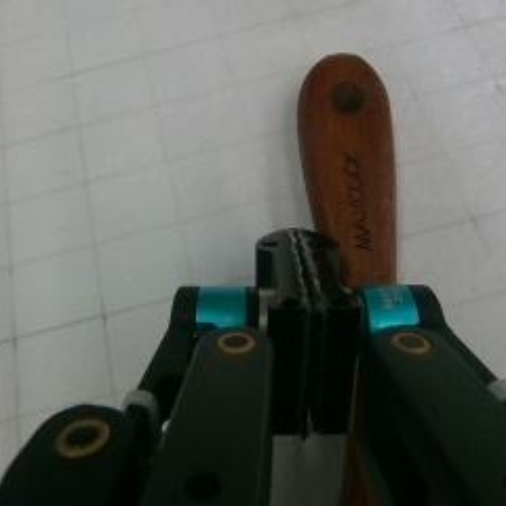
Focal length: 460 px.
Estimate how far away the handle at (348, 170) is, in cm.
10.9
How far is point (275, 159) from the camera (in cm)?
12.6
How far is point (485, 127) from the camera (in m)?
0.124
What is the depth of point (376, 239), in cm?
9.5
